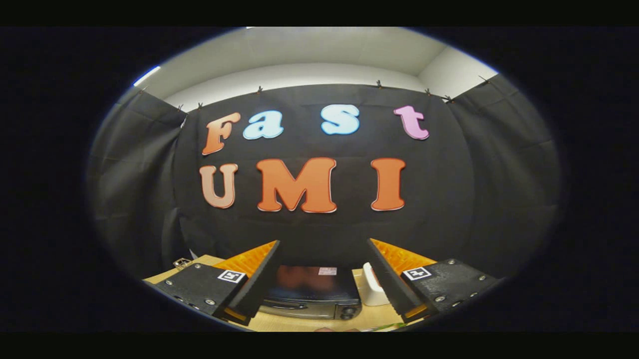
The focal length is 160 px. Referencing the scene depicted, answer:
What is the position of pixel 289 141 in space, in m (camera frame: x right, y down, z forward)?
(-0.193, -0.287, 0.869)

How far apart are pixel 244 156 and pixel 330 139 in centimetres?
51.0

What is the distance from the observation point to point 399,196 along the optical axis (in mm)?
802

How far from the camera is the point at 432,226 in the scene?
0.781m

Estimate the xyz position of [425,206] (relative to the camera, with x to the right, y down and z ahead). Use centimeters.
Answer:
(57.2, 13.0, 79.5)

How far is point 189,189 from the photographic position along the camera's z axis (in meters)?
0.877

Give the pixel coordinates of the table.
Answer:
(299,323)

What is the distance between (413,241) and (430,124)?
871 mm

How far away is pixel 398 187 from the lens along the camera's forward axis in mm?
806

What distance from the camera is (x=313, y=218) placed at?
0.801 m

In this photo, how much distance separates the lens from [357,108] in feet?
2.920

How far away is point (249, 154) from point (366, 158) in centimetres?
66.2

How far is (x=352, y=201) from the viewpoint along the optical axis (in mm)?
802

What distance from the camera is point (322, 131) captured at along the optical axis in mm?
864

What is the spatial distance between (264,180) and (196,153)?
689 millimetres
